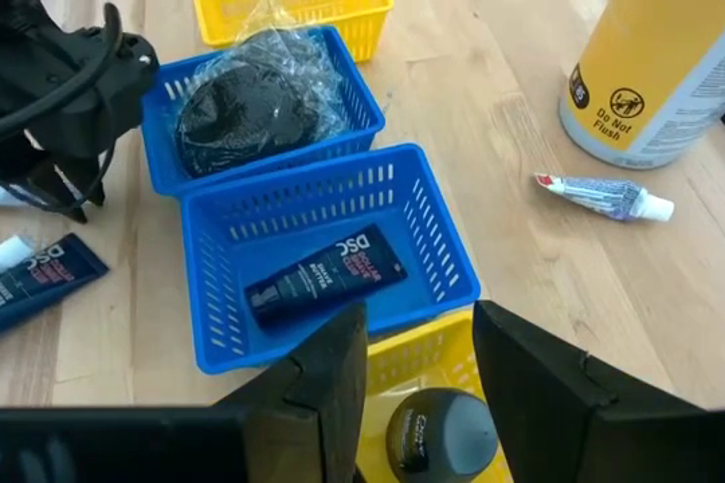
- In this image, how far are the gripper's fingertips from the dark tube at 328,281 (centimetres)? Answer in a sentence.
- The dark tube at 328,281 sits 17.1 cm from the gripper's fingertips.
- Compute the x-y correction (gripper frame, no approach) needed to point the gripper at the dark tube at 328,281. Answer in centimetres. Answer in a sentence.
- The alignment correction needed for the dark tube at 328,281 in the gripper frame is 4.1 cm left and 6.2 cm down.
